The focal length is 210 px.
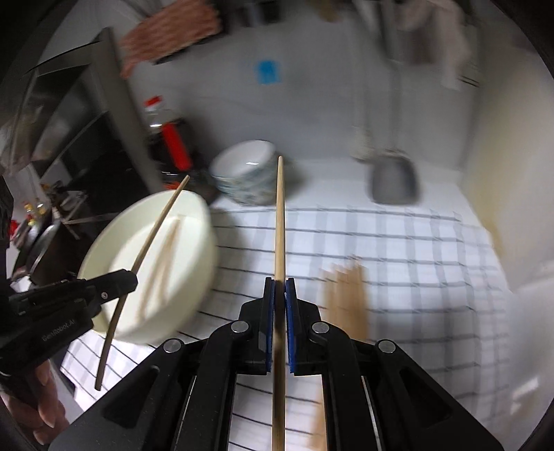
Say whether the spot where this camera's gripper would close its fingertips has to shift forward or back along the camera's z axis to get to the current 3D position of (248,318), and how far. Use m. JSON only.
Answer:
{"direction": "back", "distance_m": 0.043}

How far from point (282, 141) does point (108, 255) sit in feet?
1.427

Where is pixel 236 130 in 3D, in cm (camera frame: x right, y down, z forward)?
(-8.6, -21.6, 39.0)

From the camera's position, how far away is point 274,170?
355 millimetres

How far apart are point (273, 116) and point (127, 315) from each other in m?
0.431

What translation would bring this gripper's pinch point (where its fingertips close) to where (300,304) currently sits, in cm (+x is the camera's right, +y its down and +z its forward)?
(0.9, -0.5, -3.3)

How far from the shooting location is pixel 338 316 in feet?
0.776

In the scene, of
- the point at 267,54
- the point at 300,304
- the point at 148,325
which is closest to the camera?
the point at 300,304

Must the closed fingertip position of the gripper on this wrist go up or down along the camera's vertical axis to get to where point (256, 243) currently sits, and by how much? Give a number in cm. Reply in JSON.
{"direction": "up", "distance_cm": 2.6}

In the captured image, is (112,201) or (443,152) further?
(112,201)

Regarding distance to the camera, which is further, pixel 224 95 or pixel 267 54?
pixel 224 95

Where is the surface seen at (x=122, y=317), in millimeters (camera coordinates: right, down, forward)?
(-253, 130, 258)

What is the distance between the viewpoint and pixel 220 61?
11.06 inches

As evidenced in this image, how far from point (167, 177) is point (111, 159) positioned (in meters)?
0.203

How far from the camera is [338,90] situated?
0.962 ft

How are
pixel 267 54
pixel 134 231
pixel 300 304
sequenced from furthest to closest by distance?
pixel 134 231
pixel 267 54
pixel 300 304

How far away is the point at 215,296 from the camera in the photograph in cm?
29.0

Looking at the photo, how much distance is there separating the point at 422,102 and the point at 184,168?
46.1cm

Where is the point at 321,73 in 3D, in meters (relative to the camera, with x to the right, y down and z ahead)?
(0.072, -0.273, 0.276)

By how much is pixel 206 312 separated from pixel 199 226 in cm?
15.7

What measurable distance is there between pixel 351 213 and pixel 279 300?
0.793 ft

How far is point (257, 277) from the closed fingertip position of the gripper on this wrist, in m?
0.175

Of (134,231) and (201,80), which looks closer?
(201,80)

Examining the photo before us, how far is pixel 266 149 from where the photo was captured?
349 millimetres

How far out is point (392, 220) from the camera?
29.4cm

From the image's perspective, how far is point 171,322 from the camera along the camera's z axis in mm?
227

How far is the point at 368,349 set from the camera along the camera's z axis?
6.8 centimetres
